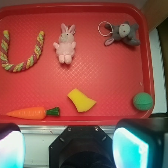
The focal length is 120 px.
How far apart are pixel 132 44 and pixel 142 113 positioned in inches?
6.25

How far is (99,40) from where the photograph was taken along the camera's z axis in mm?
303

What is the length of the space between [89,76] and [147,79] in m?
0.134

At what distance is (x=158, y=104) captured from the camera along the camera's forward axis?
1.045 ft

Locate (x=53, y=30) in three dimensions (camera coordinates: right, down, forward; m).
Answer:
(-0.074, -0.134, 0.293)

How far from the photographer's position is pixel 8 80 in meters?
0.263

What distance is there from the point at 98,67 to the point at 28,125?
0.694 feet

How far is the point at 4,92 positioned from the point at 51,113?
12.5 cm

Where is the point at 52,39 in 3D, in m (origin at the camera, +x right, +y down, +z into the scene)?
(-0.075, -0.108, 0.289)

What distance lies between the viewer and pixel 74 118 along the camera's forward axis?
26.5 centimetres

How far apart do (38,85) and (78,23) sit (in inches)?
7.28

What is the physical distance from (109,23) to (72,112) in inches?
8.95

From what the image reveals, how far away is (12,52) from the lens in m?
0.274

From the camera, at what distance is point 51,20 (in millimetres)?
296

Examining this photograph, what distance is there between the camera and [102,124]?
0.858 feet

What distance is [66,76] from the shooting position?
0.280 metres

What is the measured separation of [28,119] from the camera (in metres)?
0.250

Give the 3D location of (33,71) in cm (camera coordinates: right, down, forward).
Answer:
(-11.7, -2.9, 27.3)
